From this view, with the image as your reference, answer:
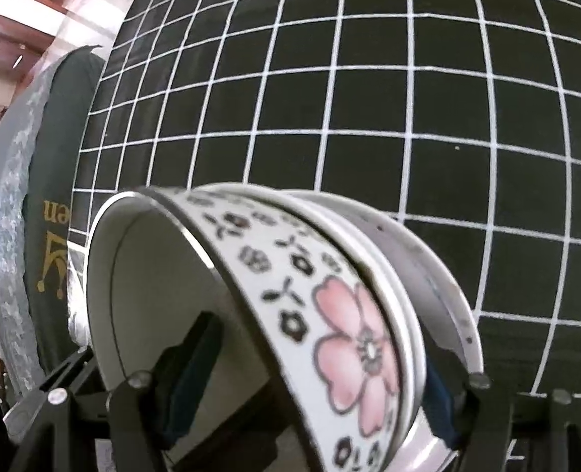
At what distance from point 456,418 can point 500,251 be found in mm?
107

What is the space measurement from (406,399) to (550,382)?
131 mm

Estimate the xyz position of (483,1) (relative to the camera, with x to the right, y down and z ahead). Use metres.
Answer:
(0.129, -0.162, 0.133)

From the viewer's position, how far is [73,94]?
0.457 m

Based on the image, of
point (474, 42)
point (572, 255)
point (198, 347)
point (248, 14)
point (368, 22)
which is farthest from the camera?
point (248, 14)

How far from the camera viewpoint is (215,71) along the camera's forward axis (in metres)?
0.214

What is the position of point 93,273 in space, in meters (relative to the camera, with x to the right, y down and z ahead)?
(-0.080, 0.015, 0.106)

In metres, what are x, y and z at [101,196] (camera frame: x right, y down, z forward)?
(-0.190, -0.040, 0.266)

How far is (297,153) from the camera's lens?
0.598 feet

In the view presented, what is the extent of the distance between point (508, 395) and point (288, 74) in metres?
0.207

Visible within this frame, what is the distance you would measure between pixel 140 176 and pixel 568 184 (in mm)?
308

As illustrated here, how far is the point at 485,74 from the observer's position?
0.137 meters

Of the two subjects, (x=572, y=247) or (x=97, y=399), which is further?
(x=572, y=247)

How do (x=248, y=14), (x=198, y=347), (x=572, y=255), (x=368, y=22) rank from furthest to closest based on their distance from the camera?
(x=248, y=14) → (x=368, y=22) → (x=572, y=255) → (x=198, y=347)

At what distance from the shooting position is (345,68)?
172 millimetres

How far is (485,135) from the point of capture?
0.453ft

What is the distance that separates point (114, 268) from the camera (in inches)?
4.33

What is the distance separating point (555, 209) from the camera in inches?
4.74

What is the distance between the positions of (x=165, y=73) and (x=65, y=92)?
41.4 centimetres

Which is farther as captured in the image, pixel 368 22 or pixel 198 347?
pixel 368 22

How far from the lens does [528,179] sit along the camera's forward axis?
127 millimetres

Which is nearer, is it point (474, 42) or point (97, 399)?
point (97, 399)

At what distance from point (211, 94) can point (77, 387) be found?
8.30 inches
